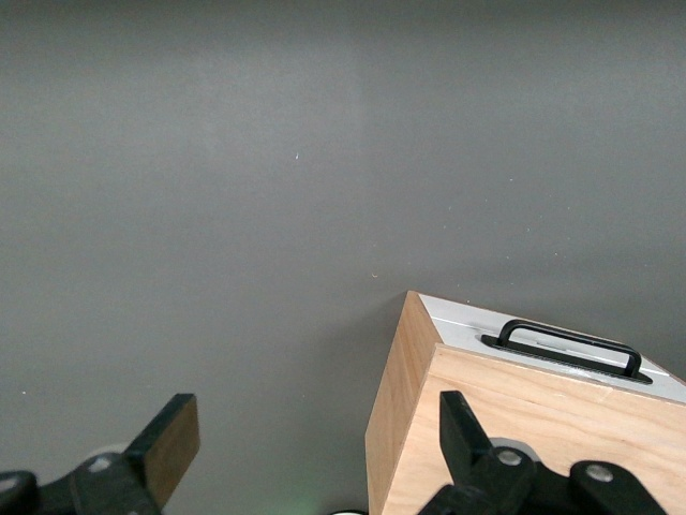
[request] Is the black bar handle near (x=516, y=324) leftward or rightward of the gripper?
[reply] right
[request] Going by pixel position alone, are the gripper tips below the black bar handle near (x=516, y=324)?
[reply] yes
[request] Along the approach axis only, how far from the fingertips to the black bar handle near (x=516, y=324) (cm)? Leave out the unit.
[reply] 29.5
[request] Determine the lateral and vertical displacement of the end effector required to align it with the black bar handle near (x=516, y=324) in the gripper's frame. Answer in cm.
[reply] 19.9 to the right, then 3.3 down
